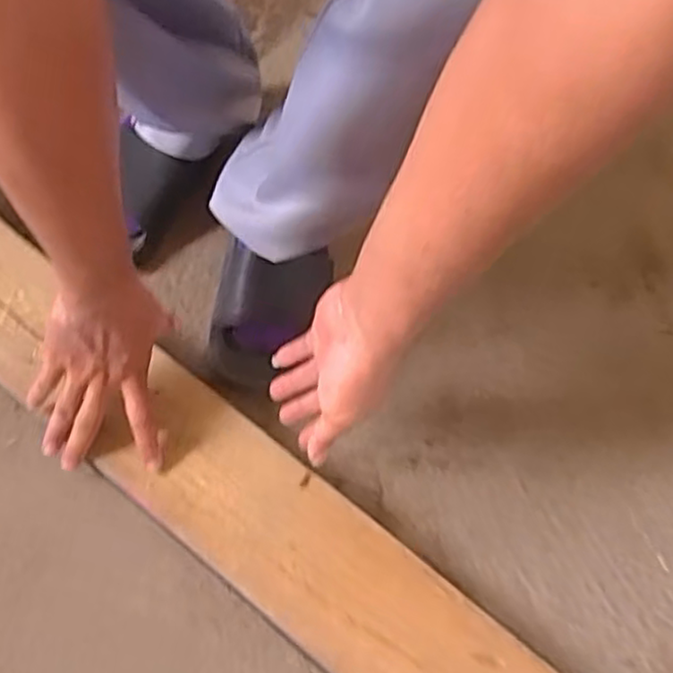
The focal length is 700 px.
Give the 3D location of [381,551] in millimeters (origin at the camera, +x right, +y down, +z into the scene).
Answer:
(34, 195, 624)

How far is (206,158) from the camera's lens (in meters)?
0.748

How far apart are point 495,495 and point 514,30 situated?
0.467 m

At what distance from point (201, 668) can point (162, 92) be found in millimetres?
521

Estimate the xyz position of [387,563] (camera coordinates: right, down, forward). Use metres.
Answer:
(0.039, 0.204, 0.620)

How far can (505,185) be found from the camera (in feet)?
1.180

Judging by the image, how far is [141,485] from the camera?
1.920ft

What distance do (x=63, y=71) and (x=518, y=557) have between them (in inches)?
21.89

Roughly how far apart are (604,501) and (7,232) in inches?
25.33

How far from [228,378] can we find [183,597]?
216 mm

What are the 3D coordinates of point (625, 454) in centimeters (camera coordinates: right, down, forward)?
(27.3, 12.6, 77.0)

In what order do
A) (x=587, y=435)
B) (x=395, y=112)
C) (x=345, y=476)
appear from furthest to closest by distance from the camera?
(x=587, y=435) > (x=345, y=476) > (x=395, y=112)

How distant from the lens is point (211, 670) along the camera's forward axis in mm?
561

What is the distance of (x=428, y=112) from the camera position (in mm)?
398

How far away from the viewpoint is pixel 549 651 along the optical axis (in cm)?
63.4

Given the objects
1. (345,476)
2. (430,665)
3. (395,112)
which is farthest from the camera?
(345,476)

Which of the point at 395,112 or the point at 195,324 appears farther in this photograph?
the point at 195,324

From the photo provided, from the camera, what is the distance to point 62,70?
35.2 centimetres

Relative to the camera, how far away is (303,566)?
0.592 metres

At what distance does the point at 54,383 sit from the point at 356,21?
355mm

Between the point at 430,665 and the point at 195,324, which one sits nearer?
the point at 430,665

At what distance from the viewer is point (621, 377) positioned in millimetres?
808
